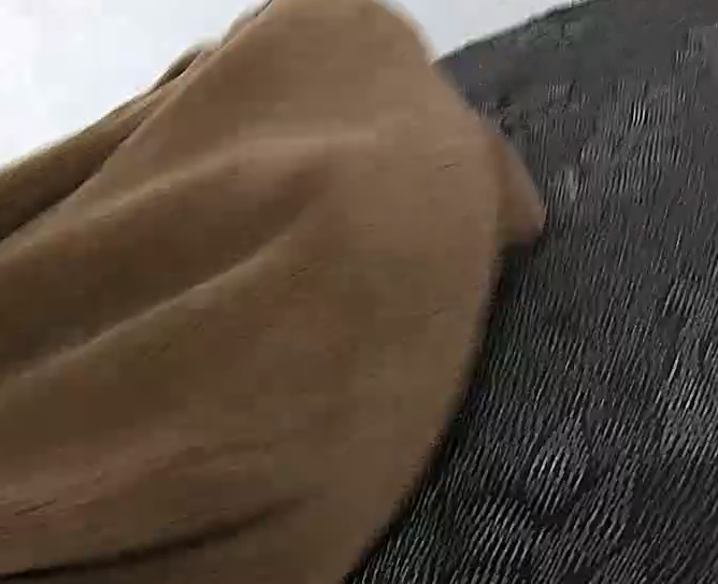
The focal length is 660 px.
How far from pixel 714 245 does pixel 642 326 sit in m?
0.041

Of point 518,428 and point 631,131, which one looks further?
point 631,131

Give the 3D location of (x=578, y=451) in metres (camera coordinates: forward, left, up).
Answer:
(0.161, -0.058, -0.038)

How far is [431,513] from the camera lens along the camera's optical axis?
0.169 m

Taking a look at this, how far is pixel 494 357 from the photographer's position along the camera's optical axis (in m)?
0.204

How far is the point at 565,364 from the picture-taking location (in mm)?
186

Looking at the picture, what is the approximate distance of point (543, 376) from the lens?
186mm

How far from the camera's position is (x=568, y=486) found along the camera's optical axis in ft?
0.506

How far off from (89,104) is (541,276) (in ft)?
1.832

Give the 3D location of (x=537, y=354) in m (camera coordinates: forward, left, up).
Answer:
(0.194, -0.054, -0.017)

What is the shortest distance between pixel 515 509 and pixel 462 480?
2.0cm

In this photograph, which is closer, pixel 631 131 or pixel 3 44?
pixel 631 131

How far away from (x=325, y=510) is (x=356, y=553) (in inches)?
0.58

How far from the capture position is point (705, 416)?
14.8 cm

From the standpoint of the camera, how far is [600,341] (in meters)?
0.185

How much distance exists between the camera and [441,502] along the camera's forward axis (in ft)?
0.557
